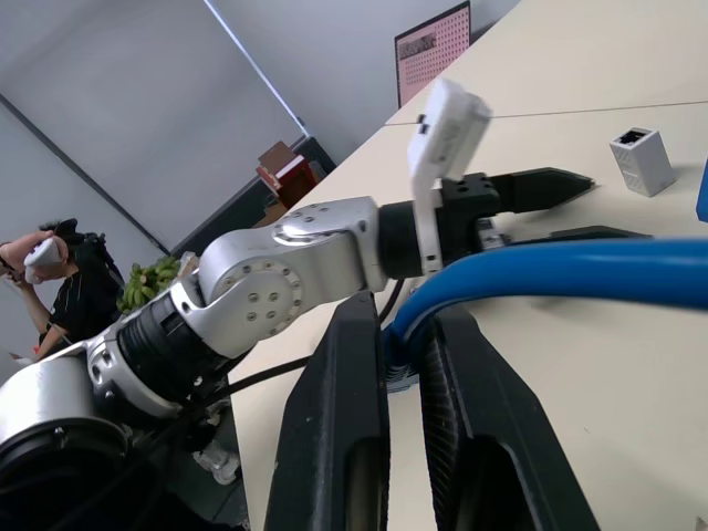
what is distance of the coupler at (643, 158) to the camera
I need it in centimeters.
Approximately 23.9 cm
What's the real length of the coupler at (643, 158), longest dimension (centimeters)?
Approximately 4.0 cm
